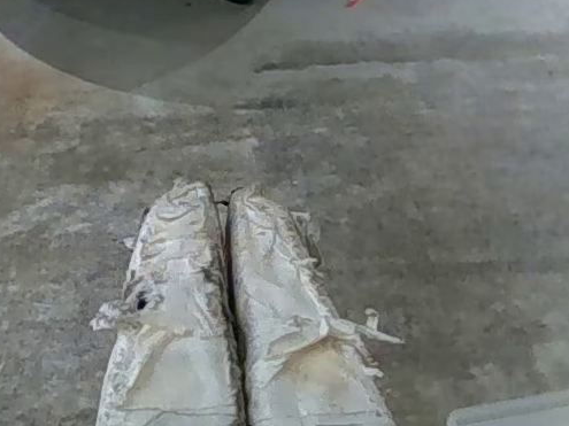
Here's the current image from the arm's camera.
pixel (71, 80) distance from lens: 115.3 cm.
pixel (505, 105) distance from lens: 116.9 cm.
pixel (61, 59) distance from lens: 119.5 cm.
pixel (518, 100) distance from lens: 117.5 cm.
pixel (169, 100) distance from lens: 113.2 cm.
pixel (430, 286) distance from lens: 91.8 cm.
